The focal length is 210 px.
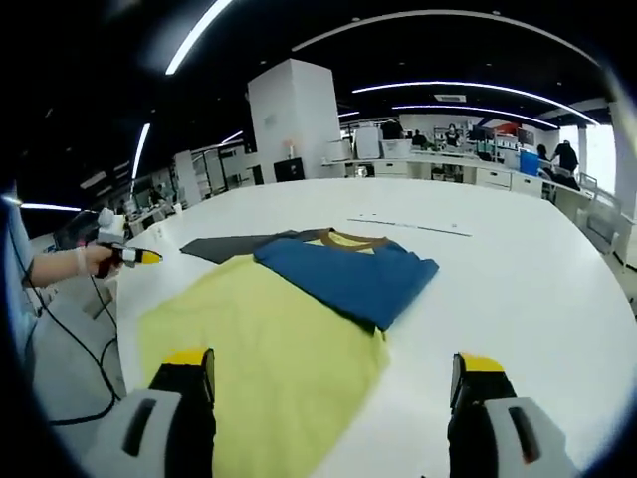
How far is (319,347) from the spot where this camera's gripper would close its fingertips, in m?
0.079

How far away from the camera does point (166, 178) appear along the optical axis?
4.174 m

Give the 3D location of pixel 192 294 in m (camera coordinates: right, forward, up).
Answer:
(-0.238, 0.304, -0.069)

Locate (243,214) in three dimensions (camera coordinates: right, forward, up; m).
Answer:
(-0.328, 0.743, 0.152)

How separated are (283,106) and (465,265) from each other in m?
2.961

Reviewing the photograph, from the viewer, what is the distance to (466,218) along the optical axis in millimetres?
438

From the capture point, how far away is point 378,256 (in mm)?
326

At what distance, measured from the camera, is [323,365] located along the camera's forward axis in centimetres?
17.3

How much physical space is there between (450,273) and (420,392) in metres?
0.190

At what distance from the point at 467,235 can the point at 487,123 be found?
6.324 m

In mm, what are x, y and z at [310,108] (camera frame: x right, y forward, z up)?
(-258, 2280, 1940)

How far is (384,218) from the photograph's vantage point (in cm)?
49.0

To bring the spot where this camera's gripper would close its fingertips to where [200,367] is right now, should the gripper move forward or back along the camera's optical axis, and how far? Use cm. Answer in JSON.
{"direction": "back", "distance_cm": 5.7}

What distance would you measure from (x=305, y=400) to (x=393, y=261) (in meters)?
0.231

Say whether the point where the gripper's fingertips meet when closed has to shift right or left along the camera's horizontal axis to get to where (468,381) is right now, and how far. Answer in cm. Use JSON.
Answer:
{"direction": "right", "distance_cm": 4.7}

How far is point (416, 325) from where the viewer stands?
204 mm

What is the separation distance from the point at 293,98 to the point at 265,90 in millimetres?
671

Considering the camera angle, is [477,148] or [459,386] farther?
[477,148]

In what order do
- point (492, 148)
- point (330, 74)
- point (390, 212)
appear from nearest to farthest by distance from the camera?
point (390, 212)
point (330, 74)
point (492, 148)

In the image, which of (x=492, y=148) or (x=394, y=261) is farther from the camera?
(x=492, y=148)

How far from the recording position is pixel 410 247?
13.90 inches

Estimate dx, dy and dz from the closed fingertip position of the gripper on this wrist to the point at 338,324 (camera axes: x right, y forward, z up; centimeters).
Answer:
(-0.1, 9.1, -2.0)

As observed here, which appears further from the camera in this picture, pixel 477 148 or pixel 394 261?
pixel 477 148

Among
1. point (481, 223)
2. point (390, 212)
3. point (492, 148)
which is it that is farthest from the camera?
point (492, 148)

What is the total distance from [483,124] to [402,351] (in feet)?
21.688

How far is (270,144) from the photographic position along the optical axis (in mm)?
2709

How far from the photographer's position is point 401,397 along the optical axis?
13.6cm
